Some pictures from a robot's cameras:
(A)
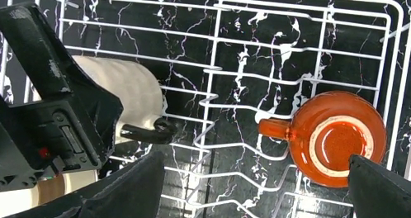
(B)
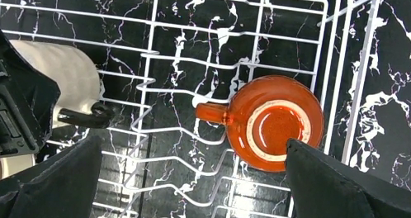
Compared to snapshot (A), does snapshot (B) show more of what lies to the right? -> yes
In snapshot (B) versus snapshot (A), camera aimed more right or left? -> right
